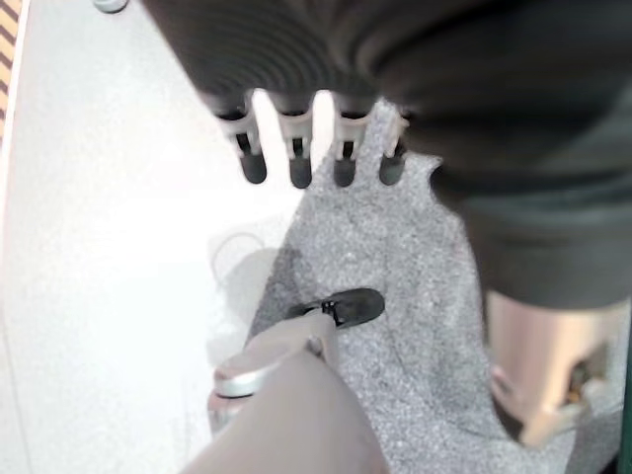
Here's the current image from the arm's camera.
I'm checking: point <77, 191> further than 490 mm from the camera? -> Yes.
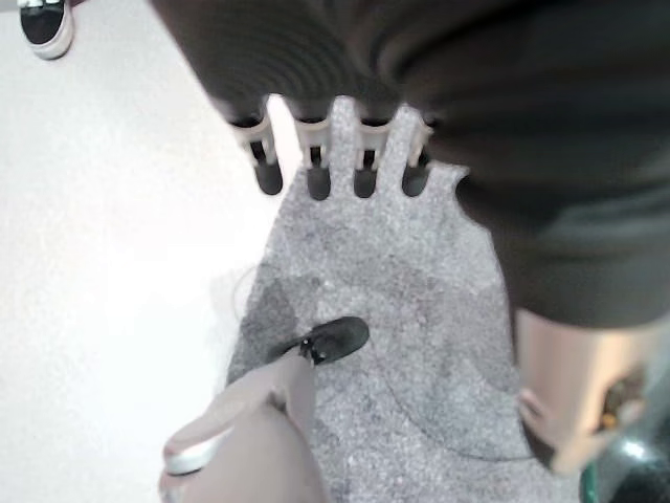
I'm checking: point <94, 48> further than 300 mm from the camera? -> Yes.
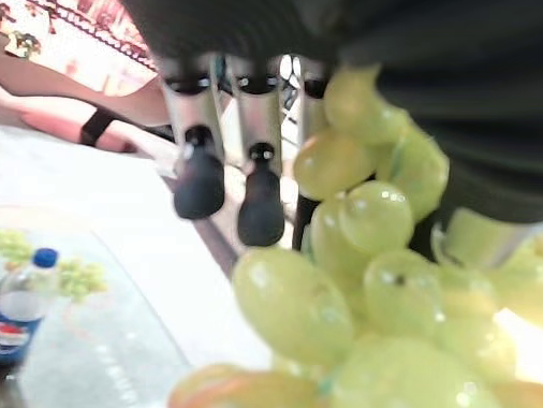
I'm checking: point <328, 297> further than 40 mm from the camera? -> Yes.
